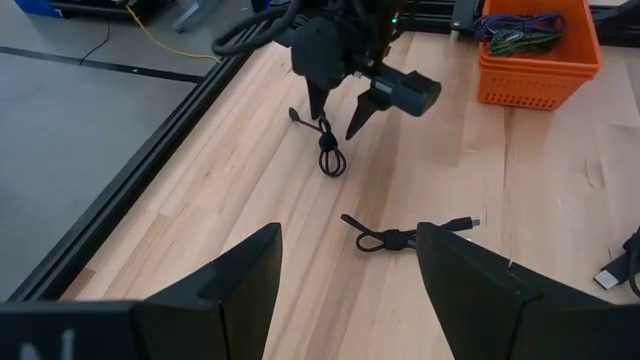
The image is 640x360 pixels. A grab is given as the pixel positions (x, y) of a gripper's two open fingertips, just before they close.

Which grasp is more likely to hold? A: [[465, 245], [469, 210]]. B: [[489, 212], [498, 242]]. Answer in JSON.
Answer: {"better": "A", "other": "misses"}

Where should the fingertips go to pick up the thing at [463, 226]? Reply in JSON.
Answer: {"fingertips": [[459, 214], [469, 243]]}

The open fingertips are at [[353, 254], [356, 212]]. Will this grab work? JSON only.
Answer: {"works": true}

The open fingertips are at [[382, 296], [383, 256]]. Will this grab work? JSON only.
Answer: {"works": false, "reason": "misses"}

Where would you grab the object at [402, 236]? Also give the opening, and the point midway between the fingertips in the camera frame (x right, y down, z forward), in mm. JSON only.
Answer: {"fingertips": [[358, 262], [366, 211]], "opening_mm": 54, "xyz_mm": [38, 50, 309]}

